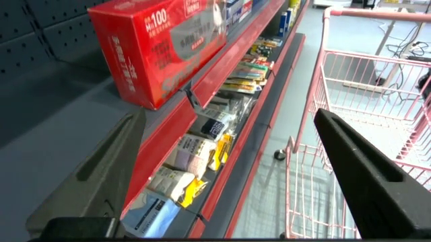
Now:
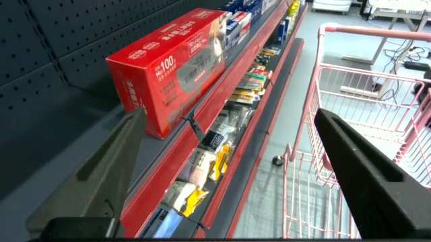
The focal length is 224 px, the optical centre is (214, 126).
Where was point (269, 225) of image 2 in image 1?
[271, 220]
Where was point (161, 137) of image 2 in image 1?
[153, 107]
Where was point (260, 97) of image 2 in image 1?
[262, 87]
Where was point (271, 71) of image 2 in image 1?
[272, 62]
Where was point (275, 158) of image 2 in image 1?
[277, 152]
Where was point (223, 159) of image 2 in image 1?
[223, 148]
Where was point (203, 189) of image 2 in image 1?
[202, 179]
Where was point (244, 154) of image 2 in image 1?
[245, 147]
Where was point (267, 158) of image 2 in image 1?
[269, 152]
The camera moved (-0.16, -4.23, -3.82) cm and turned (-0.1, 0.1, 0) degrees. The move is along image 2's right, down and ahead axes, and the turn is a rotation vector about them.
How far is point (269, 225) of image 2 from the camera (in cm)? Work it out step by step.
Same point in image 1: (271, 220)
Lens distortion: small
With the camera's turn undone = (271, 220) rotated by (0.1, -0.1, 0) degrees = (271, 219)
Disparity in y = 219 - 225 = -6 px, too small to triangulate
Depth by eye ~ 116.0 cm
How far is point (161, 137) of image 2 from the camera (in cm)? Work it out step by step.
Same point in image 1: (153, 107)
Lens distortion: small
With the camera's turn undone = (153, 107) rotated by (0.1, -0.1, 0) degrees = (153, 107)
Disparity in y = 107 - 137 = -30 px
Pixels from centre = 107 - 126 = -19 px
Depth = (focal length * move down - pixels from centre * move ahead) / disparity = (224 * (-4.23) - (-19) * (-3.82)) / (-30) = (-947.52 - 72.58) / (-30) = -1020.1 / (-30) = 34.0 cm
